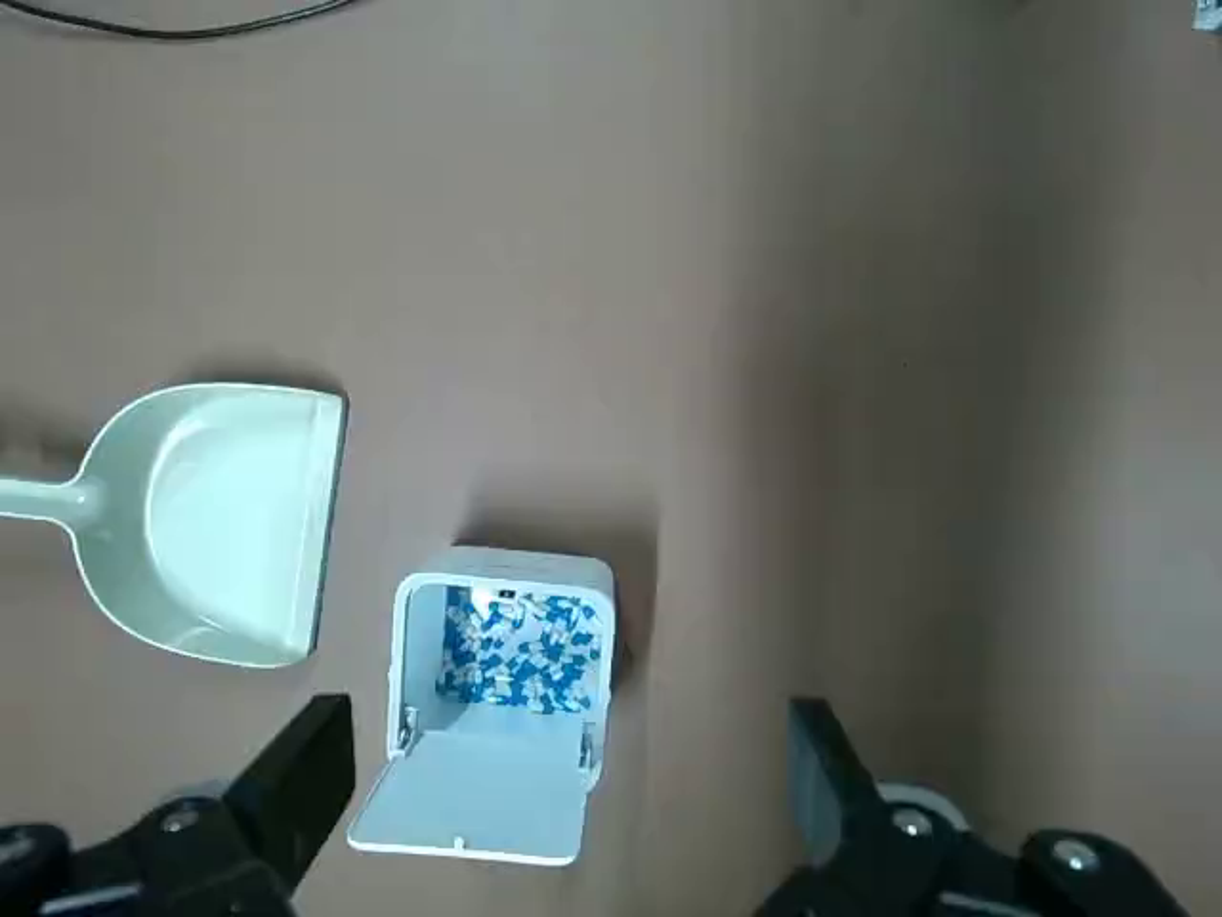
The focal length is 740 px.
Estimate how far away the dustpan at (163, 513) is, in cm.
58.4
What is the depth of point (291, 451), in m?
0.605
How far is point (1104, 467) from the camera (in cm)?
59.8
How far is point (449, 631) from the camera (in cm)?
61.8
